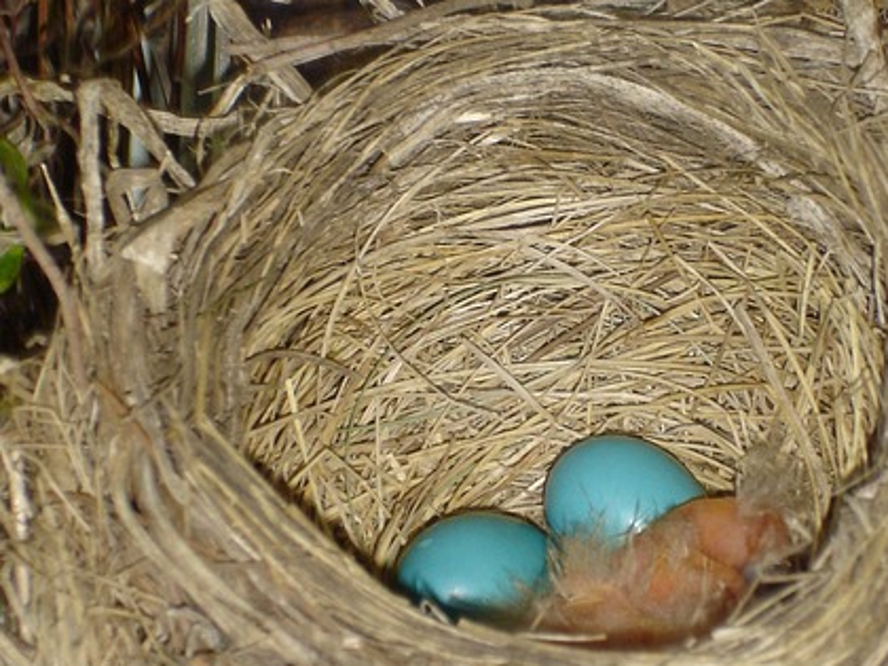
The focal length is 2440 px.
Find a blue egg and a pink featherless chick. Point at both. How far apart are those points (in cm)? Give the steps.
Blue egg: at (614, 487), depth ≈ 39.7 cm
Pink featherless chick: at (662, 574), depth ≈ 37.5 cm
Difference across the image ≈ 1.4 cm
Depth difference = 39.7 - 37.5 = 2.2 cm
Straight-line distance = √(difference across the image² + depth difference²) = √(1.4² + 2.2²) = 2.6 cm
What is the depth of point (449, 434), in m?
0.426
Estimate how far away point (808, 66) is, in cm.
37.9
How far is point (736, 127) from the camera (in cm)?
38.1
